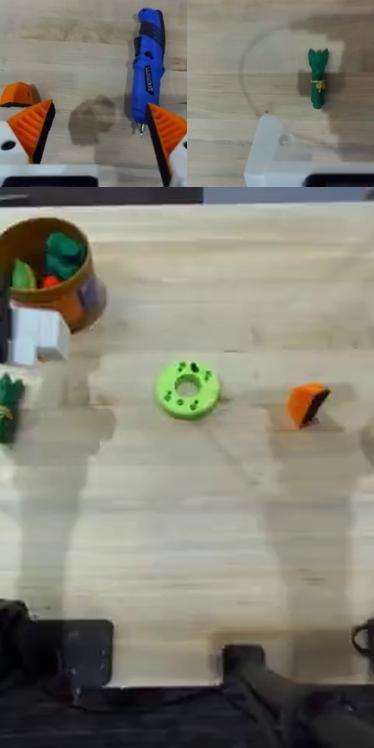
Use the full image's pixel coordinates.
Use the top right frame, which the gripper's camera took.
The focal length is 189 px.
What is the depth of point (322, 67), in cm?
31.9
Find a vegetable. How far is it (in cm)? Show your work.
Location: (318, 78)
Endpoints: (318, 50), (318, 108)
Size in the image = 108 - 50 = 58 px
Physical size ≈ 9.8 cm
Distance = focal length * physical size / size in the image = 189 * 9.8 / 58 = 31.9 cm
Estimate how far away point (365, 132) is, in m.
0.35
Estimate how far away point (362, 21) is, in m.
0.31
